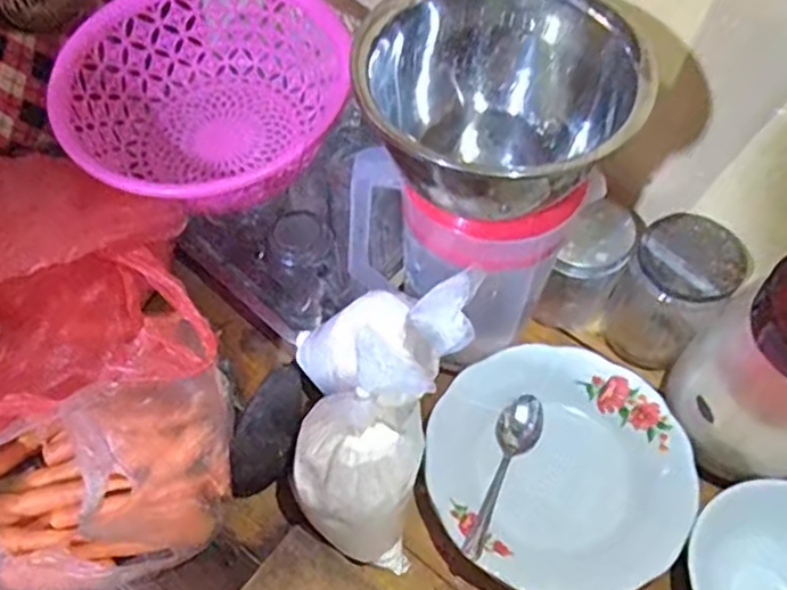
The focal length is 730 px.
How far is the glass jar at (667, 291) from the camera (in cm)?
63.6
